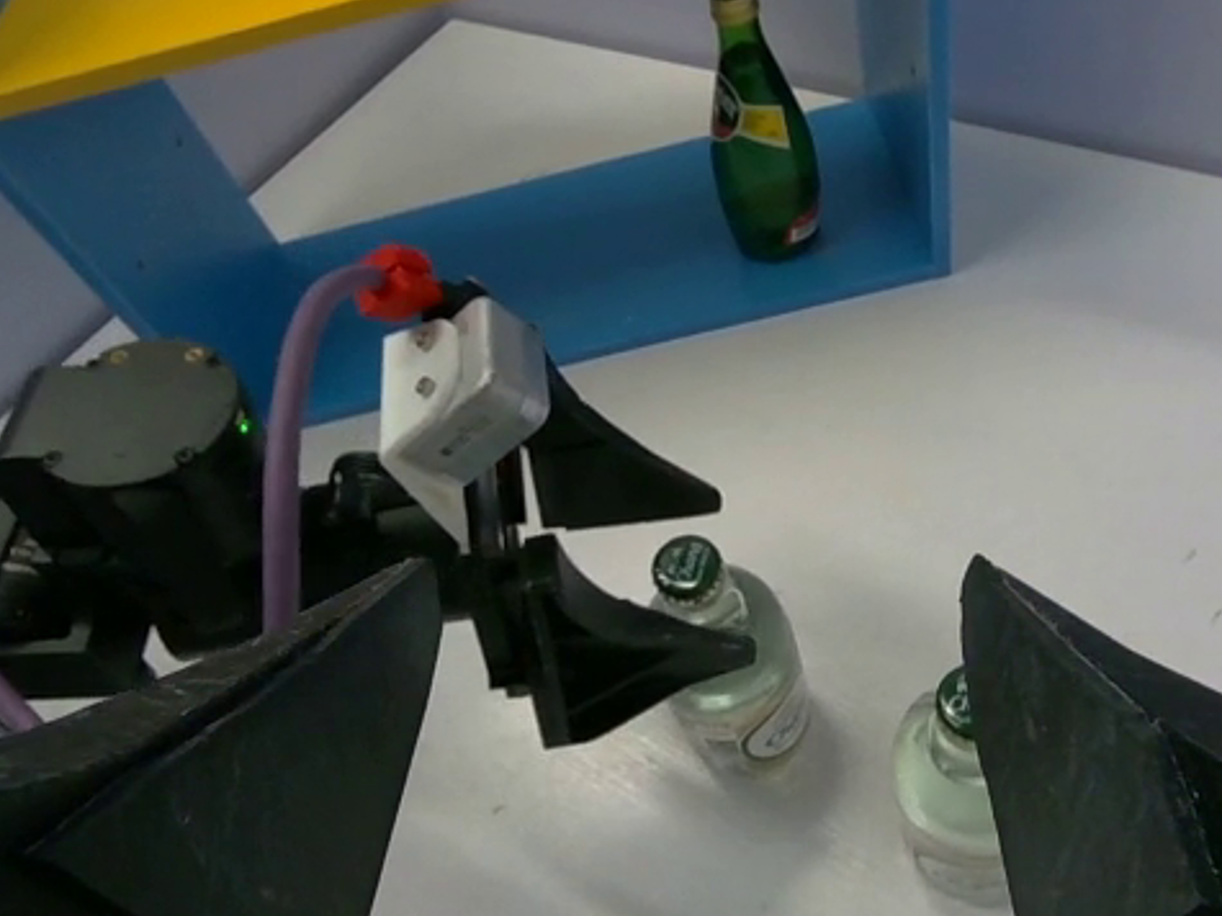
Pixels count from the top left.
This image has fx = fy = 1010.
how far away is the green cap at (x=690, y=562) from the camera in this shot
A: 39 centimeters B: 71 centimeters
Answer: A
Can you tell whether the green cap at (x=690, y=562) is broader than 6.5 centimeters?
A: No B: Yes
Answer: A
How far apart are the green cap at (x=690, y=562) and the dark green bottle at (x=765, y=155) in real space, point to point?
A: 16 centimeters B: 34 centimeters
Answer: B
